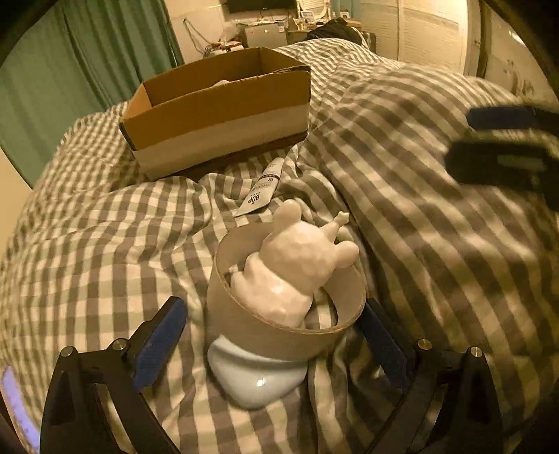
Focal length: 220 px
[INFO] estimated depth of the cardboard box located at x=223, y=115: 18.9 cm.
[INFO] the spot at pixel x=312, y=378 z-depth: 8.8 cm.
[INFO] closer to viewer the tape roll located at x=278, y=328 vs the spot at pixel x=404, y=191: The tape roll located at x=278, y=328.
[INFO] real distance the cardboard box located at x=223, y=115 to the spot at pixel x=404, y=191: 18.0 cm.
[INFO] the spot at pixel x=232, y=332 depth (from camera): 9.0 cm.
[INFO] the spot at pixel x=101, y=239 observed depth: 11.4 cm.
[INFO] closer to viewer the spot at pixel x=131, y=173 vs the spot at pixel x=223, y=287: The spot at pixel x=223, y=287.
